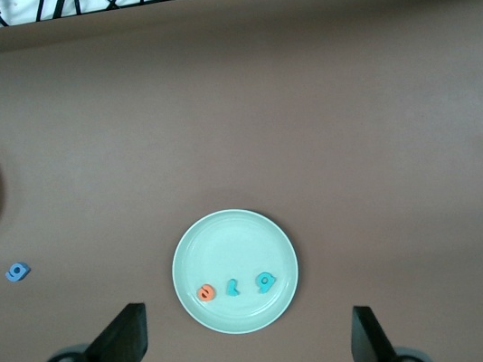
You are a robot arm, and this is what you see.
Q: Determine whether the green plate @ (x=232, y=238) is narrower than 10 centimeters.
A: No
